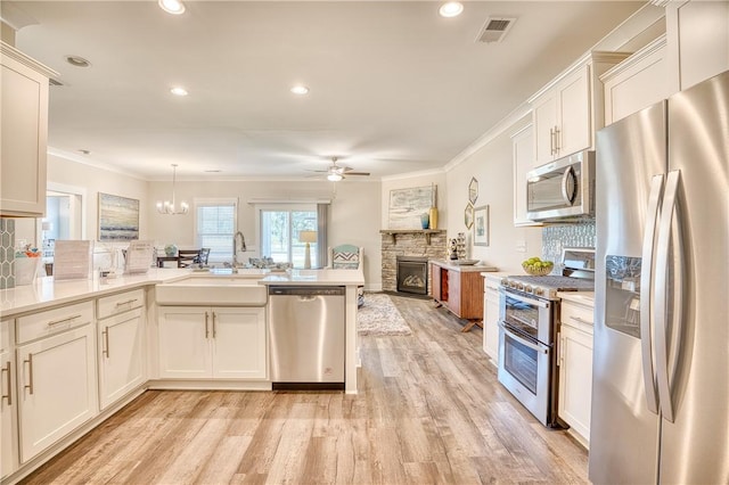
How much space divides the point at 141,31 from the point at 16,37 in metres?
0.97

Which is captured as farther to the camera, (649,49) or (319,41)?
(319,41)

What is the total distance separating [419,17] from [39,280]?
3.32 metres

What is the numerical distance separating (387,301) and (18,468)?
17.6ft

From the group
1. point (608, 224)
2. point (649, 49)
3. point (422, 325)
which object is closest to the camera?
point (608, 224)

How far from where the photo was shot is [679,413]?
1.18 meters

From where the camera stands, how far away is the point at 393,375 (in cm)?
311

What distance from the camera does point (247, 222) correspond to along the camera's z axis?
7852 mm

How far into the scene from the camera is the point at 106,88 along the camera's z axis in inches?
126

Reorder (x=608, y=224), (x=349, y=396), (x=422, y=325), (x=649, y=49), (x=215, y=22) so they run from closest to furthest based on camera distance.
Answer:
(x=608, y=224)
(x=649, y=49)
(x=215, y=22)
(x=349, y=396)
(x=422, y=325)

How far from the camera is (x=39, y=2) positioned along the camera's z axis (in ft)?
6.70

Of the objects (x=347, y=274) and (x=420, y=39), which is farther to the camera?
(x=347, y=274)

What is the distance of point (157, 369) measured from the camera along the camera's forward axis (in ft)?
8.96

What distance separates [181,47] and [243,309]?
6.64 feet

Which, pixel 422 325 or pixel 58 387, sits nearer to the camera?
pixel 58 387

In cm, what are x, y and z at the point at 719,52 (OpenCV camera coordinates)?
(137, -73, 131)

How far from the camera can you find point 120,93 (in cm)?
333

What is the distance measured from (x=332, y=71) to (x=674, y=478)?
10.2 ft

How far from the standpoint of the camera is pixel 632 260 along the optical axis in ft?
4.61

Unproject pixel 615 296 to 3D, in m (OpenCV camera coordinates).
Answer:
(1.12, 0.24, 1.51)

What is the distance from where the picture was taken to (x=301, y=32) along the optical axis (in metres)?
2.30

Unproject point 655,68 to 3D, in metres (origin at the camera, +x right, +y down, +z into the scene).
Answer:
(1.58, -0.94, 1.84)

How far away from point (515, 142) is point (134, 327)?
154 inches
